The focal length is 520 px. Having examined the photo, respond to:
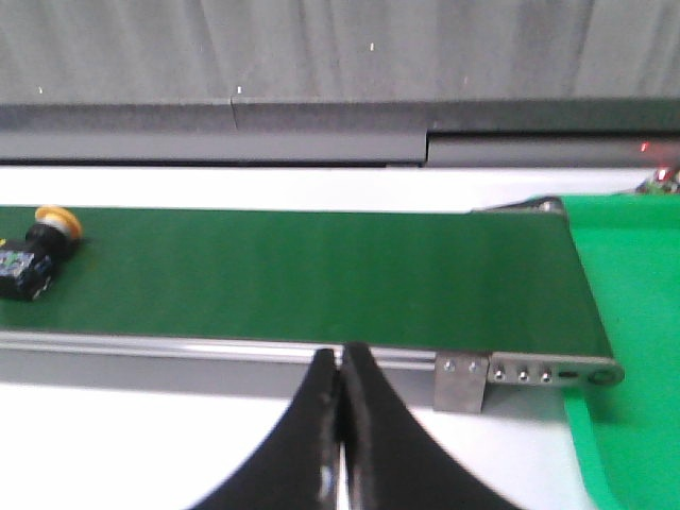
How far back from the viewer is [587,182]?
0.582 meters

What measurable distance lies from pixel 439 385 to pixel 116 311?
236 millimetres

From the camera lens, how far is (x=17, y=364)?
43.9cm

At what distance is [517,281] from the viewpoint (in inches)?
14.95

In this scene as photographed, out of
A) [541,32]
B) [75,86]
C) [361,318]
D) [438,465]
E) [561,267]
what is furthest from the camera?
[75,86]

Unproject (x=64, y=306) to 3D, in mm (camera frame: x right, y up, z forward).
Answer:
(-202, -47, 391)

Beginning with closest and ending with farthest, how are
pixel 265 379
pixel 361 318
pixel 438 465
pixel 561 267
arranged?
pixel 438 465 → pixel 361 318 → pixel 561 267 → pixel 265 379

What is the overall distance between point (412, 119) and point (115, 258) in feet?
1.102

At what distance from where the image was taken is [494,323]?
35.1 cm

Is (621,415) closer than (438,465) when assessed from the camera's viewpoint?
No

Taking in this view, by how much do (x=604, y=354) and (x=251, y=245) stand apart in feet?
0.870

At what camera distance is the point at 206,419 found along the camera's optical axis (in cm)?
39.1

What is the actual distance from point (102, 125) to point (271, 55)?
0.218m

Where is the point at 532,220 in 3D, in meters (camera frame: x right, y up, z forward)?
(0.160, 0.018, 0.429)

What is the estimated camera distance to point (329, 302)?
0.376 metres

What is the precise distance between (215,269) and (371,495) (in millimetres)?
361

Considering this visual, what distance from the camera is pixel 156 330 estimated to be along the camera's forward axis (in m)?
0.366

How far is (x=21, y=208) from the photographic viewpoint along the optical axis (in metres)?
0.498

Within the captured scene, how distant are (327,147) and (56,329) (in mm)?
357

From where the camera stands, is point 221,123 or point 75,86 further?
point 75,86

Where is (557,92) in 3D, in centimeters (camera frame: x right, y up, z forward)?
(23.0, 15.6, 55.1)

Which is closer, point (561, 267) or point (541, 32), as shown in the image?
point (561, 267)

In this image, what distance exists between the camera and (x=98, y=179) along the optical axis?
0.652 m
